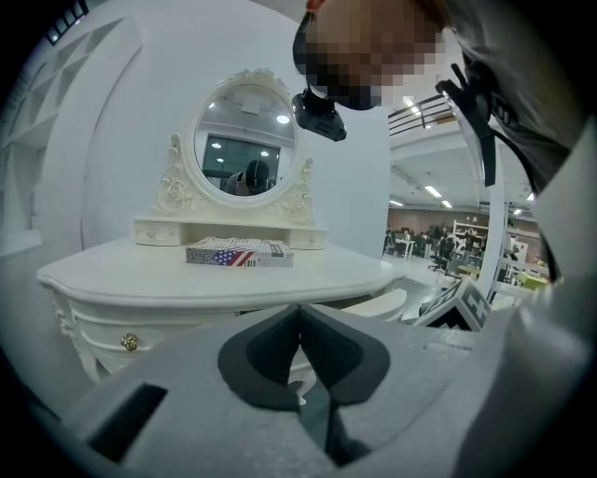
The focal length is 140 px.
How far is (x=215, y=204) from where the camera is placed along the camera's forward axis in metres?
0.491

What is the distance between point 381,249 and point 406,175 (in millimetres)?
3848

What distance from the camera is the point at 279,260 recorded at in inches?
12.98

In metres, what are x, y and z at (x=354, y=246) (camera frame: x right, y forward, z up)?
(0.355, 0.856, -0.066)

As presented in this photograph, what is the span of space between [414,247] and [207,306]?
5.668 meters

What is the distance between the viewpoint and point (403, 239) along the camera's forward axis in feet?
13.699

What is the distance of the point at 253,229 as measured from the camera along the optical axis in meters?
0.471

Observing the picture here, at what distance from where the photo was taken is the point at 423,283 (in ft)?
6.888

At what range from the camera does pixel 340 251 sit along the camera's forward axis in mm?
590

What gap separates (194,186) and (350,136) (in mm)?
876

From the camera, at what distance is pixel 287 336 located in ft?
0.283

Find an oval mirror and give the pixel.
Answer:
(243, 141)

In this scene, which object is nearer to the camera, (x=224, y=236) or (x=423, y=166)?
(x=224, y=236)

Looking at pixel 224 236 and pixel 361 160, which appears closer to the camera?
pixel 224 236

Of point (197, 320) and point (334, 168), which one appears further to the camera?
point (334, 168)

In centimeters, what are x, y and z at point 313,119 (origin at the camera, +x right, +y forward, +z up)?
(2.2, 17.6, 17.4)

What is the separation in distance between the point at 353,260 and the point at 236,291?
392 millimetres

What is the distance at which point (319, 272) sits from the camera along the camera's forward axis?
12.87 inches
